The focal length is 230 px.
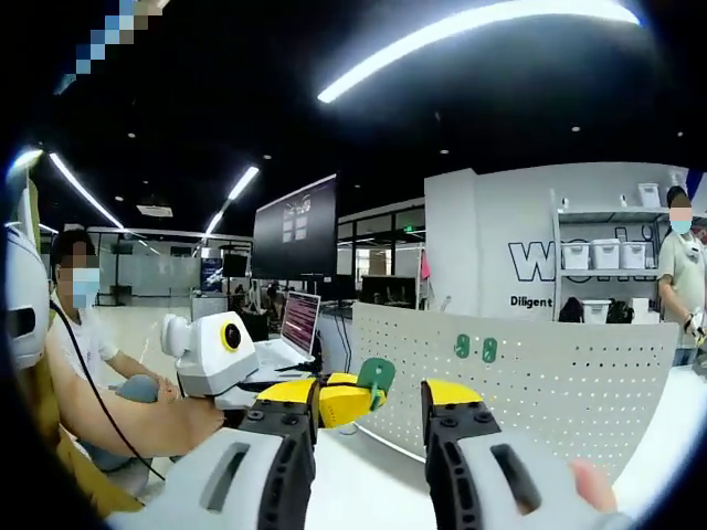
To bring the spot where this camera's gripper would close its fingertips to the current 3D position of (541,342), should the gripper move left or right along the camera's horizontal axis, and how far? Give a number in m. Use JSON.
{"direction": "right", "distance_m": 0.258}

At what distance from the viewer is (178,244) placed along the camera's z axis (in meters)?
4.515

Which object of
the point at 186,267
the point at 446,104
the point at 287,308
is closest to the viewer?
the point at 287,308

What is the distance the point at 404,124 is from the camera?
2.069 meters

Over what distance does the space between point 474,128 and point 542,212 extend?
49.42 inches

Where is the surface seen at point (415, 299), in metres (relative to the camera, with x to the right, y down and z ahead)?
(0.651, 0.366, 3.039)

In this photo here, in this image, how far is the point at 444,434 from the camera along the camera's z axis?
0.061 meters

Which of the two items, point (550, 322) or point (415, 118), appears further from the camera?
point (415, 118)

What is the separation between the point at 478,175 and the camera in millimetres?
2725

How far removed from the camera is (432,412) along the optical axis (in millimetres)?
77

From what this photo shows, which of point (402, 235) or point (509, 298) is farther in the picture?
point (402, 235)

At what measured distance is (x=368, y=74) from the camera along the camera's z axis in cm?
115.8

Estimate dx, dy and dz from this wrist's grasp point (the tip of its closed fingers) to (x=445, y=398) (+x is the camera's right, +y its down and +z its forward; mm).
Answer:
(22, -2, -42)

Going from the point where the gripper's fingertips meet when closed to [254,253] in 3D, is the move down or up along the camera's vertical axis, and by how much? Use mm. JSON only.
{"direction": "up", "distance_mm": 146}

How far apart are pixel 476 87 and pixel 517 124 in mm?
662

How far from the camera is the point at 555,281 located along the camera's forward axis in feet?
6.570

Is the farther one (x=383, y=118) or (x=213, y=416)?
(x=383, y=118)

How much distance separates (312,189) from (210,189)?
376.7 centimetres

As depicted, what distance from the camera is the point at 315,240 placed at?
0.754m

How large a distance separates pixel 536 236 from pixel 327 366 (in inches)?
114.76

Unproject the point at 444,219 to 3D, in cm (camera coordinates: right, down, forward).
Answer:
(101.2, -68.9, 287.2)

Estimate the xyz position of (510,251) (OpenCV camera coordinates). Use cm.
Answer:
(173.0, -25.2, 242.2)

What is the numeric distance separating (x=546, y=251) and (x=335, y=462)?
280.3cm

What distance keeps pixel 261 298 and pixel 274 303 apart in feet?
1.236

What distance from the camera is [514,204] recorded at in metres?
2.377

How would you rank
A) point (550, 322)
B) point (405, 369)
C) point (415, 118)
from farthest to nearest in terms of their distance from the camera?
point (415, 118), point (405, 369), point (550, 322)

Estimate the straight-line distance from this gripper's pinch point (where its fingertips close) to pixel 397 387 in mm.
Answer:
405
